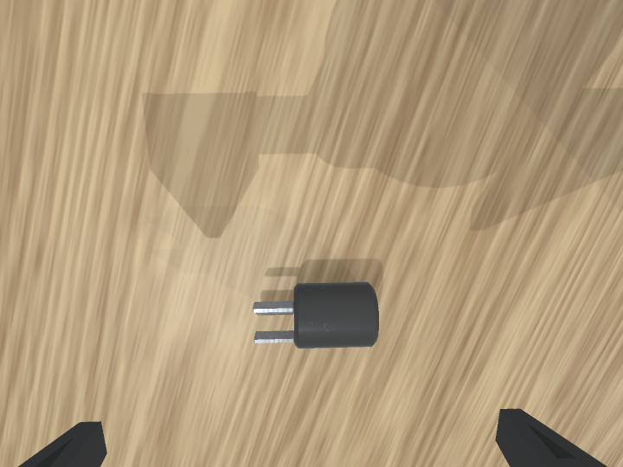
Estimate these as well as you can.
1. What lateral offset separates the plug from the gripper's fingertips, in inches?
Probably 0.3 inches to the right.
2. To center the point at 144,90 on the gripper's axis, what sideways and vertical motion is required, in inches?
Translate 2.2 inches to the left and 3.2 inches up.
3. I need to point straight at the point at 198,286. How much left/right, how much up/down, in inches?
Go 1.7 inches to the left and 0.1 inches up.
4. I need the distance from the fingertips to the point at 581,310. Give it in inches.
5.9 inches from the fingertips.
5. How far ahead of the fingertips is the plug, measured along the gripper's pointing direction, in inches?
Looks like 2.1 inches.
